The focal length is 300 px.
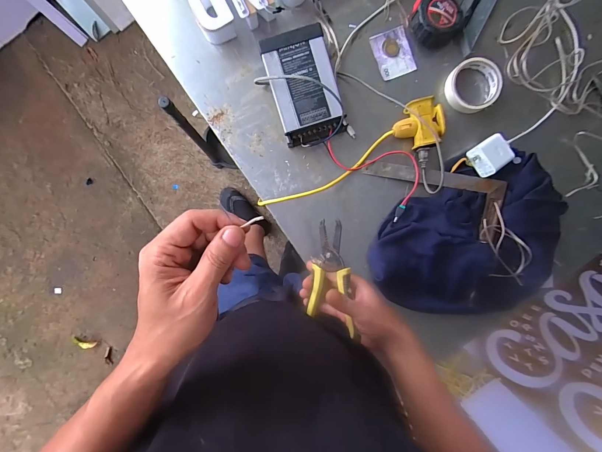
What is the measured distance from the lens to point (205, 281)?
217 millimetres

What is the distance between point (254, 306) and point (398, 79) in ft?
1.582

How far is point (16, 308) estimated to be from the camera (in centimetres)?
134.1

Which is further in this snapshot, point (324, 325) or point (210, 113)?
point (210, 113)

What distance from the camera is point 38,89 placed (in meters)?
1.297

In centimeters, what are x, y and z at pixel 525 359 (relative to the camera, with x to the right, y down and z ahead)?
(83.5, 49.5, 110.0)

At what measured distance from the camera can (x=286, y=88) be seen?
499 mm

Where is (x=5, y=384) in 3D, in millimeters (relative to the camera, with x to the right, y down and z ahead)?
(-1373, 736, 1377)

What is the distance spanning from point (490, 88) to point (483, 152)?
150mm

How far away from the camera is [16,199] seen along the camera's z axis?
1.332 metres

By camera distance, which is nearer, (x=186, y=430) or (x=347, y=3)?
(x=186, y=430)

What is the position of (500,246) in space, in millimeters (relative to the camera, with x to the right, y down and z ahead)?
(347, 36, 515)

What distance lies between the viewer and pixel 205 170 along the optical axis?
4.275 ft

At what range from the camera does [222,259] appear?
0.736 feet

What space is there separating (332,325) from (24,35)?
177.3 centimetres

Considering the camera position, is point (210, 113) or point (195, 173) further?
point (195, 173)

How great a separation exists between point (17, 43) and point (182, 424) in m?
1.789

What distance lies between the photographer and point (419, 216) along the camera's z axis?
53.6cm

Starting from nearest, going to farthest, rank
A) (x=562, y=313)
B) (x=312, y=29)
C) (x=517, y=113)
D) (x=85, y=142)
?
(x=312, y=29) < (x=517, y=113) < (x=562, y=313) < (x=85, y=142)

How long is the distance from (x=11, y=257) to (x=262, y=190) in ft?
4.769

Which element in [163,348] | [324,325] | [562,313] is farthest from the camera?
[562,313]

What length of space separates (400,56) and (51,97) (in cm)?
150.2

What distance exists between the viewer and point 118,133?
1.292 m
